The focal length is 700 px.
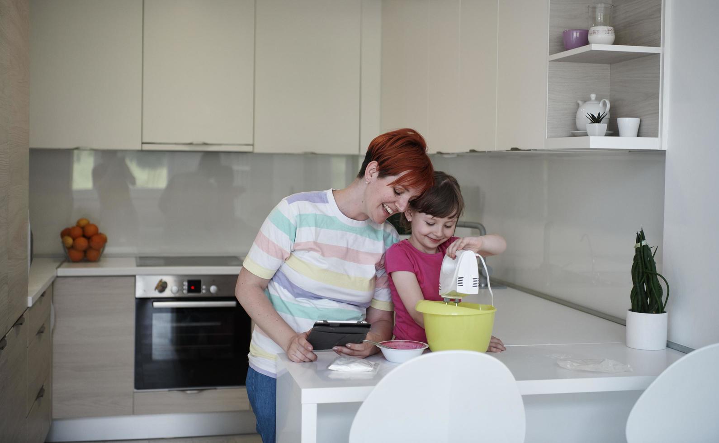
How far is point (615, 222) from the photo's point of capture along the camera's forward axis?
2.27m

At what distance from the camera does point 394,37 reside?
3592 millimetres

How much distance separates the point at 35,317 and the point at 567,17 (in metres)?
2.25

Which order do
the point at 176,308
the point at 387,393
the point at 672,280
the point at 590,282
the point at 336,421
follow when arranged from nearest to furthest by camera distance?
1. the point at 387,393
2. the point at 336,421
3. the point at 672,280
4. the point at 590,282
5. the point at 176,308

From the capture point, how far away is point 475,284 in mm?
1562

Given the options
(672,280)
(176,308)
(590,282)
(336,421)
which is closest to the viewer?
(336,421)

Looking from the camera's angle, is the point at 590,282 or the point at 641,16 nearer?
the point at 641,16

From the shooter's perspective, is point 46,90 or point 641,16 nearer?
point 641,16

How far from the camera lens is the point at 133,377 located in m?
3.35

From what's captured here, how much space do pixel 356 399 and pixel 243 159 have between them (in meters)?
2.81

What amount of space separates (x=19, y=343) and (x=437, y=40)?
2.00 m

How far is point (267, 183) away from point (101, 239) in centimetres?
97

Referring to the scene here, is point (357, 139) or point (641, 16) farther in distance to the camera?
point (357, 139)

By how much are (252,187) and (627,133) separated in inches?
98.9

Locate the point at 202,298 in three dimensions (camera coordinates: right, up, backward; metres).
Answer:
(-0.77, -0.38, -3.41)

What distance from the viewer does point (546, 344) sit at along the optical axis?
6.31ft

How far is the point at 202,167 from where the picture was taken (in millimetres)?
3975

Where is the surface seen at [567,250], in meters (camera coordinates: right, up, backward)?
(0.76, -0.11, -2.56)

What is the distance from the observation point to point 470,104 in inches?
104

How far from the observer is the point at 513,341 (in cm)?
193

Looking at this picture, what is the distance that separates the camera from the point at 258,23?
142 inches

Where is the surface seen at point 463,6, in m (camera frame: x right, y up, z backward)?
(0.40, 0.84, -2.70)

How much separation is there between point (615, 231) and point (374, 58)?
1971 millimetres
